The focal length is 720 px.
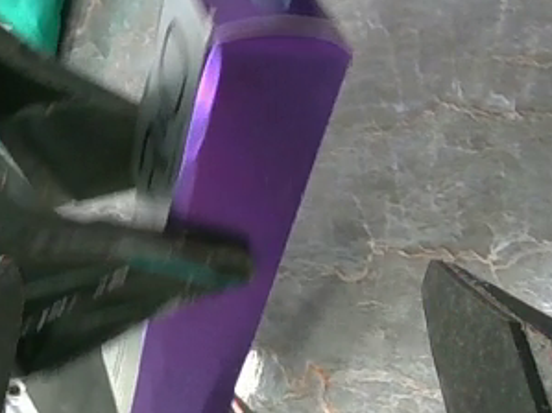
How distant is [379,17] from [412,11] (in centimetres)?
1.6

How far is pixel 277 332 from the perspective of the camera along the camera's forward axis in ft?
1.059

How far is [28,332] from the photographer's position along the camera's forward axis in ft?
0.718

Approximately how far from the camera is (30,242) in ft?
0.623

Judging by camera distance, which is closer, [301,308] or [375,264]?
[375,264]

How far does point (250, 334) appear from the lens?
10.02 inches

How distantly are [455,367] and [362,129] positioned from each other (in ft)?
0.523

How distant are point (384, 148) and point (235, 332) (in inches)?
3.48

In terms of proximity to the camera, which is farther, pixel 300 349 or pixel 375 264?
pixel 300 349

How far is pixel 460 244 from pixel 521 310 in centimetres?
13.3

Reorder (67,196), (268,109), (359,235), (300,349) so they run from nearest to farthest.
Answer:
(268,109), (67,196), (359,235), (300,349)

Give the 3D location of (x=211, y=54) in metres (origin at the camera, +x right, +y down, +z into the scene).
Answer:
(-0.016, -0.038, 0.178)

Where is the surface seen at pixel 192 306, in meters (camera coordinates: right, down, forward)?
(-0.028, 0.033, 0.239)

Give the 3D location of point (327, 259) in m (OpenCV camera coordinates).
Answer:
(0.021, 0.021, 0.298)

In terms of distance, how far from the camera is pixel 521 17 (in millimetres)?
229

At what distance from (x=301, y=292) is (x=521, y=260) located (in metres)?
0.106

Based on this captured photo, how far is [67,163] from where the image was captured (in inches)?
9.69

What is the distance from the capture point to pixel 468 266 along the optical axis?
9.63 inches

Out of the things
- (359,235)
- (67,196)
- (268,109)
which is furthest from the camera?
(359,235)

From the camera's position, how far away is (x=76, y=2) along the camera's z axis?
509mm

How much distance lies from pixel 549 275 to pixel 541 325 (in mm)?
121

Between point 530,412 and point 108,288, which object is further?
point 108,288

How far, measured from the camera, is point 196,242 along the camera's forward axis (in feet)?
0.711
